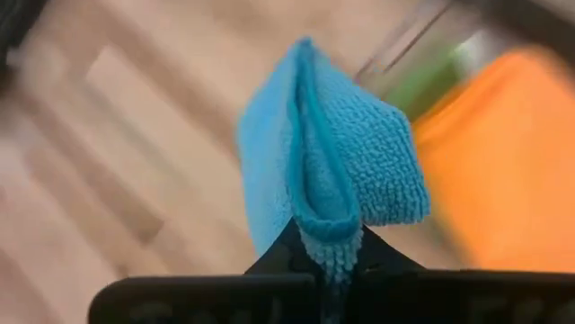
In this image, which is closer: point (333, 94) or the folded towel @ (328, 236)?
the folded towel @ (328, 236)
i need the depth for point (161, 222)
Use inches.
11.4 in
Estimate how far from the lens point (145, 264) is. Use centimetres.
29.2 cm
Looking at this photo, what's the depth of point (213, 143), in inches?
11.0 in
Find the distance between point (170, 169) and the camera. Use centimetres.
28.9 cm
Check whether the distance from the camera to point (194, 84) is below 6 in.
no
